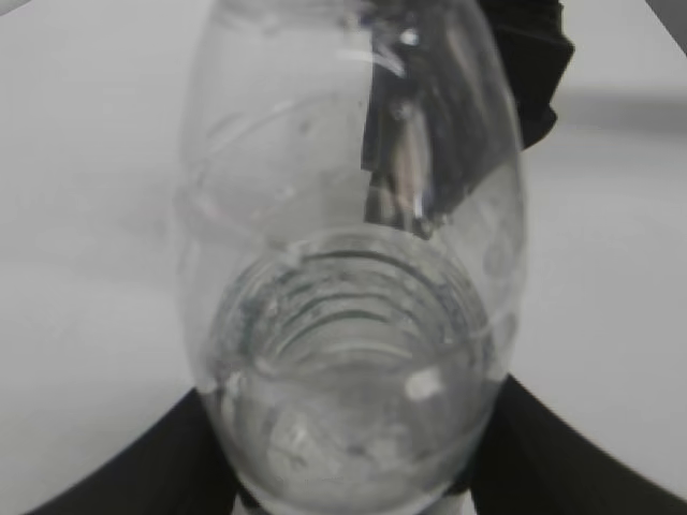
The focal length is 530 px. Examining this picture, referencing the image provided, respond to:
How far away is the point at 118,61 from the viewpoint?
39.3 cm

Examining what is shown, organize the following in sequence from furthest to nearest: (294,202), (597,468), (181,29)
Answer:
(181,29), (294,202), (597,468)

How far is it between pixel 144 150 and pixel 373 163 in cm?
13.0

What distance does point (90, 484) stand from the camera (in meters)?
0.07

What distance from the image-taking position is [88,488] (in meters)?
0.07

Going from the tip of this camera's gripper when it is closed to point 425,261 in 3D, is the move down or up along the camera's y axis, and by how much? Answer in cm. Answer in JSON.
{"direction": "up", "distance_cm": 2.6}

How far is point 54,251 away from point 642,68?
0.38m

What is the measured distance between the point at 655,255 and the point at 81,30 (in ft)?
1.47

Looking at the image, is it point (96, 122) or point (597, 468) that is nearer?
point (597, 468)

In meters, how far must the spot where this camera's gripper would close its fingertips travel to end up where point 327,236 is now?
0.13

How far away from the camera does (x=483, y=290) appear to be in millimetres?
220

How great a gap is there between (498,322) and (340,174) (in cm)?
12.3

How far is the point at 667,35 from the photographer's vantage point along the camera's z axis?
40.9 centimetres

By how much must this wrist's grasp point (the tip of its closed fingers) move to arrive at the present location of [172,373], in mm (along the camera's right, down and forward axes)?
(-64, 13, 70)

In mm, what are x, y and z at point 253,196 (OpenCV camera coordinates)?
(-47, -22, 274)

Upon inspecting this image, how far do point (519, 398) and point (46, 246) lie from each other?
0.22 meters

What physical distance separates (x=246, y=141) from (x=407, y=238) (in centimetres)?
12.5

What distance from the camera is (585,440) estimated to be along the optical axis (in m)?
0.08

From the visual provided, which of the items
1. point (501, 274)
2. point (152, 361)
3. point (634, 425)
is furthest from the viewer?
point (501, 274)

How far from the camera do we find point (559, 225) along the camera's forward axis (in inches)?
9.65

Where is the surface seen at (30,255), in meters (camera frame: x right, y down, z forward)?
(-0.139, 0.007, 0.237)

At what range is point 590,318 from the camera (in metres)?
0.20

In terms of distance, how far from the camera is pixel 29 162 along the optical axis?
0.29m

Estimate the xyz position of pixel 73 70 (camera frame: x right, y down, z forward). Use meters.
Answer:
(-0.194, -0.122, 0.383)

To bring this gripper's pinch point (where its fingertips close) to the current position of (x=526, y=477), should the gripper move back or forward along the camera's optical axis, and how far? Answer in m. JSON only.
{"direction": "back", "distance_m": 0.039}

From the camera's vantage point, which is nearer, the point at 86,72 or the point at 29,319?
the point at 29,319

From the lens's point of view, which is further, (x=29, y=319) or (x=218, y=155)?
(x=218, y=155)
